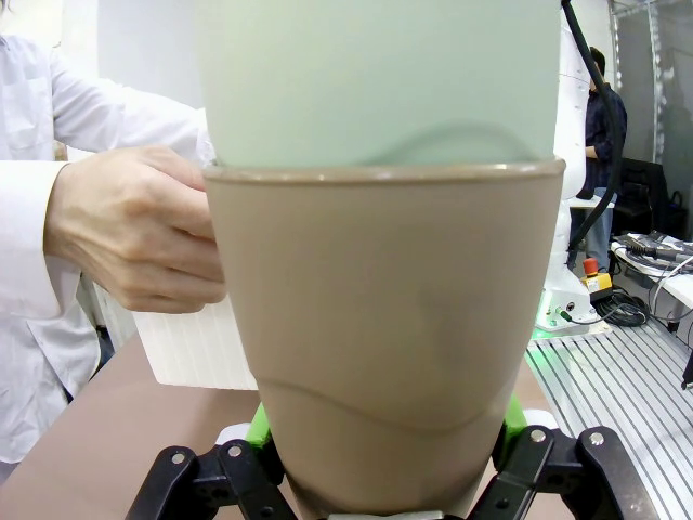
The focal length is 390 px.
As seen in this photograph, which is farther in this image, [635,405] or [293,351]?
[635,405]

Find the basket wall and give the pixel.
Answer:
(200, 353)

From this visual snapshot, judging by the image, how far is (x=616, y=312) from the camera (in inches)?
32.23

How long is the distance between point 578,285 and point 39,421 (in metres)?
1.095

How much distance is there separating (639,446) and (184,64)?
3.010m

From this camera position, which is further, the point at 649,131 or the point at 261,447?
the point at 649,131

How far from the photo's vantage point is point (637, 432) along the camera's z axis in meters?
0.487

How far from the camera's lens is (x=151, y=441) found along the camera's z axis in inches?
14.49

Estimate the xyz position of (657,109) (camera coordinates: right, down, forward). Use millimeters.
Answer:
(2654, -1488, 2460)

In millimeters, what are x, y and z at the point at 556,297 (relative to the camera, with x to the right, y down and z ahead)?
(443, 38, 784)

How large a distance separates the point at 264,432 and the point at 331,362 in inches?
2.13

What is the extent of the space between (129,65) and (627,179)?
343.9 cm

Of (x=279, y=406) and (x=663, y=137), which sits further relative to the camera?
(x=663, y=137)

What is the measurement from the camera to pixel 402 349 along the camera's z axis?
0.068 m

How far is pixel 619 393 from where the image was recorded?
1.909ft

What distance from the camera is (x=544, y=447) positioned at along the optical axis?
0.289 feet

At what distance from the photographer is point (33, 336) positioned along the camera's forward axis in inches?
18.95

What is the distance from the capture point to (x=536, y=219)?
6.3cm

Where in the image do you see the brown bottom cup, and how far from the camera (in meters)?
[383,336], 0.067 meters
